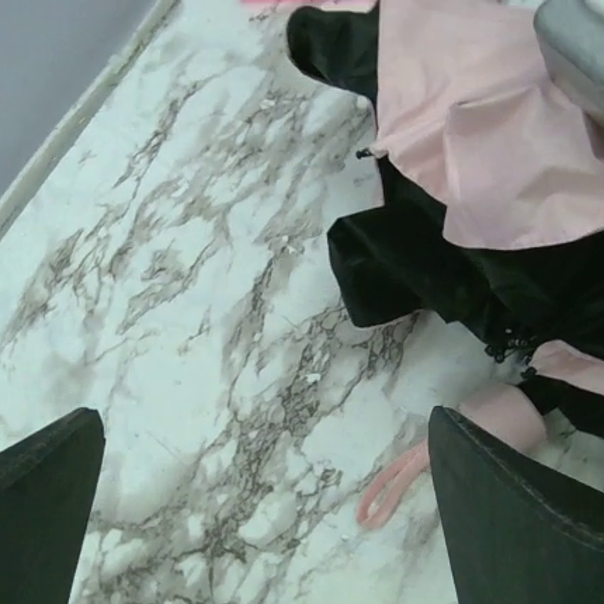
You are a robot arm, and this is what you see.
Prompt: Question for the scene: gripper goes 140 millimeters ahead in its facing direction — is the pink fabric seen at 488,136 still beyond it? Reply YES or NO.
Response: NO

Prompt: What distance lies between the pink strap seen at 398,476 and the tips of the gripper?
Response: The pink strap seen at 398,476 is located 190 millimeters from the end effector's fingertips.

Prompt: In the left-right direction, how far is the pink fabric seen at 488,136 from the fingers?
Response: The left/right gap between the gripper fingers and the pink fabric seen at 488,136 measures 73 millimeters to the right.

